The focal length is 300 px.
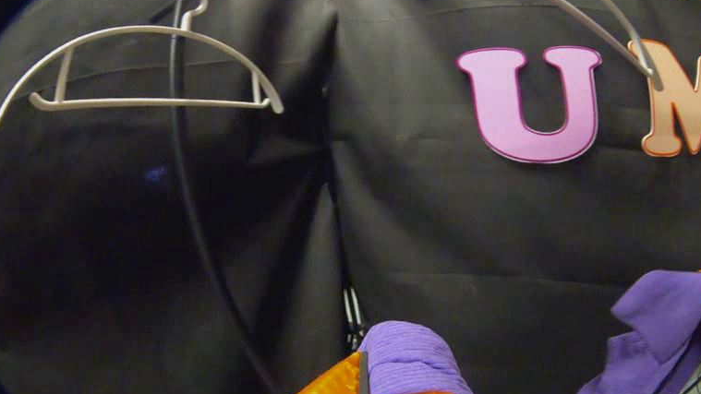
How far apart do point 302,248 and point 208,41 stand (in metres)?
0.49

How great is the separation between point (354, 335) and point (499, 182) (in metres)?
0.60

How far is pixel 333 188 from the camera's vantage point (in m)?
0.72

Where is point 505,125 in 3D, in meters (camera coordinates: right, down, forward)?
(0.295, -0.165, 0.500)

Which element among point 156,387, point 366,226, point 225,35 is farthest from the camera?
point 366,226

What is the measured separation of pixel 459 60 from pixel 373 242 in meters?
0.51

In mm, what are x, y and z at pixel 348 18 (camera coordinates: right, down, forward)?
(-16, -538, 651)

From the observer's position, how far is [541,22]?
407 mm

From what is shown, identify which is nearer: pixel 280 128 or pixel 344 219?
pixel 280 128

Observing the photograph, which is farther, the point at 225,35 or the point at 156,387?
the point at 225,35

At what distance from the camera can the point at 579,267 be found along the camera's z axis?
44.7 cm

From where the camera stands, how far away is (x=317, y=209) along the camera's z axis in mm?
674

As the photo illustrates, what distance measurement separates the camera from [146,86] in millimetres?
329

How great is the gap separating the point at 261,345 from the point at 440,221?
1.546 feet

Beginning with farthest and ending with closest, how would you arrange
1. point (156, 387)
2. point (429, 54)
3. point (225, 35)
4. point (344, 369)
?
point (429, 54) > point (225, 35) > point (156, 387) > point (344, 369)

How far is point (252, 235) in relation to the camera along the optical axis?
0.50 metres

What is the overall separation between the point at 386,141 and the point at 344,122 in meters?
0.12

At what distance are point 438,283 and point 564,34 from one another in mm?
686

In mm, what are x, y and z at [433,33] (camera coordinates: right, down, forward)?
(174, -420, 548)

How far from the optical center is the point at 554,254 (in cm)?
47.5

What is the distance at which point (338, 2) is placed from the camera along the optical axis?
66.4cm

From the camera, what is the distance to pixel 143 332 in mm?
337

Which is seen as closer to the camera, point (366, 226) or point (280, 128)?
point (280, 128)
